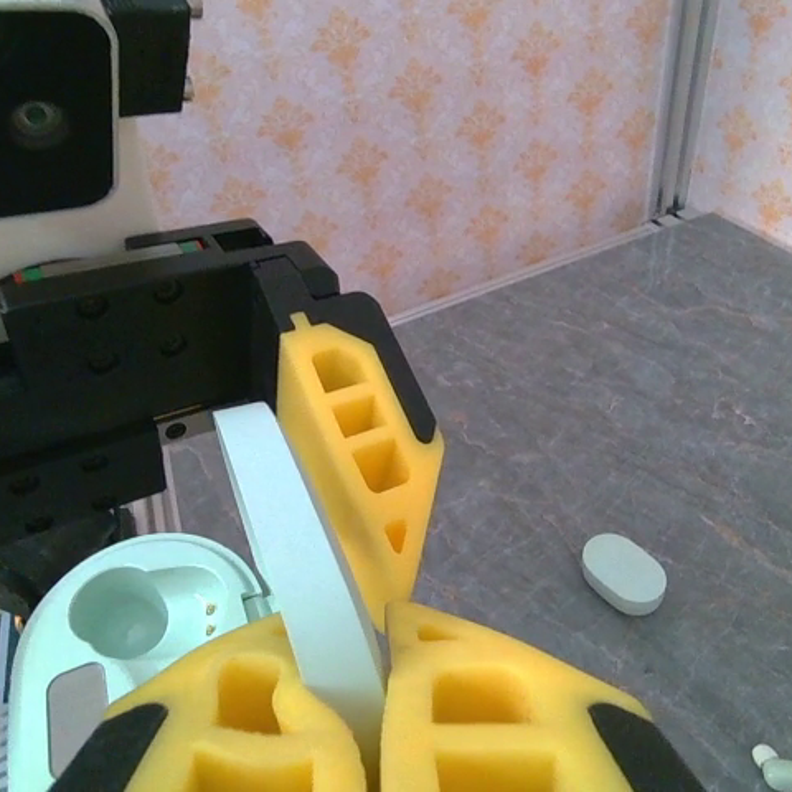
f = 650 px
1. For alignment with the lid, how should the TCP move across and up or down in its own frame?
0.009m left, 0.023m up
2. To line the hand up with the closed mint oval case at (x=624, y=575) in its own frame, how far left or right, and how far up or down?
0.169m right, 0.231m down
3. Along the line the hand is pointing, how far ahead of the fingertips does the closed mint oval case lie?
0.269m
